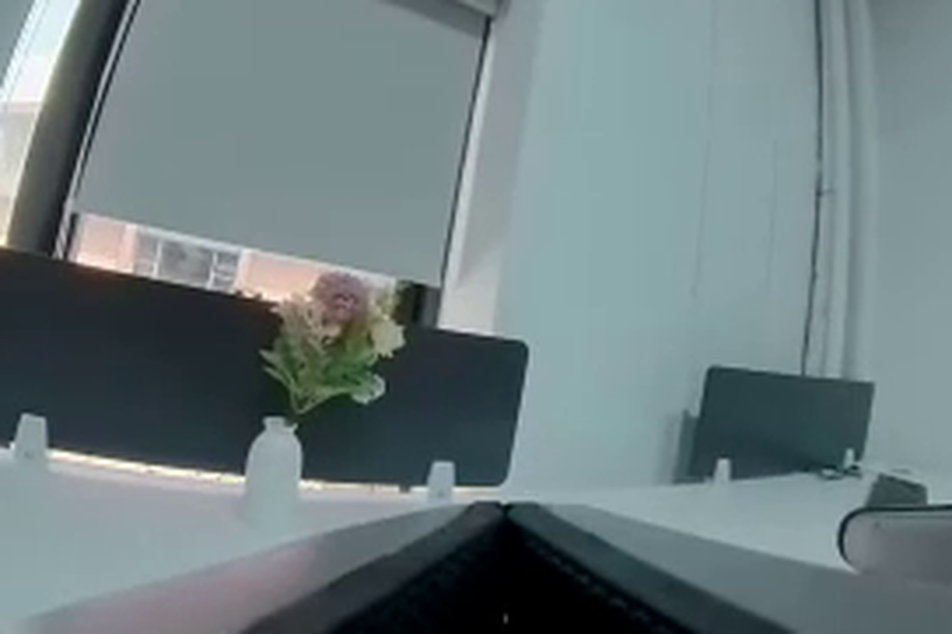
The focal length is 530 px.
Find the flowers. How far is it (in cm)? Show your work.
Pixel: (327, 348)
Edges: (264, 366), (397, 321)
Apparent size = √((397 − 264)² + (366 − 321)²) = 140 px
Actual size ≈ 15.4 cm
Distance from the camera = focal length × actual size / apparent size = 530 × 15.4 / 140 = 58.3 cm
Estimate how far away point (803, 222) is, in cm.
139.5
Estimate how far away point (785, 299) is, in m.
1.341
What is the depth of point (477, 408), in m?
0.765
